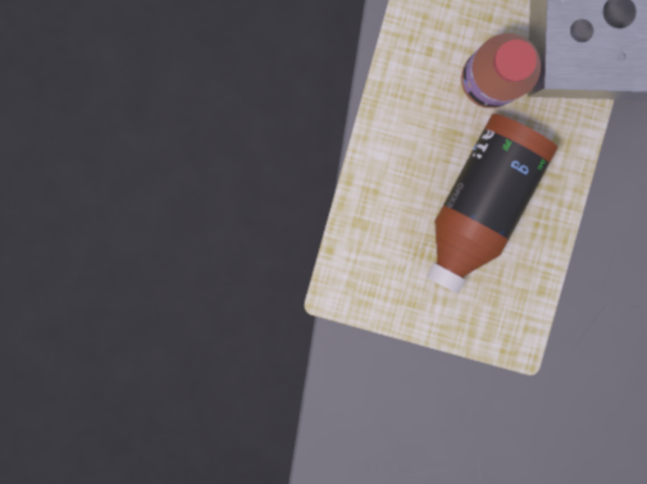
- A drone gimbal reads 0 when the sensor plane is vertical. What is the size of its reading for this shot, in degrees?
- ~87°.
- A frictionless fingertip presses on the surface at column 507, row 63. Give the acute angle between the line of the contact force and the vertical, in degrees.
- ~0°.
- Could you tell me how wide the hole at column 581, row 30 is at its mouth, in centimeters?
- ~1.9 centimeters.
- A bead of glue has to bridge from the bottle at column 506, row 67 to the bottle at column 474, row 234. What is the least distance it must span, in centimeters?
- ~0.7 centimeters.
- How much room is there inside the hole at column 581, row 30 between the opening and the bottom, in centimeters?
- ~3.2 centimeters.
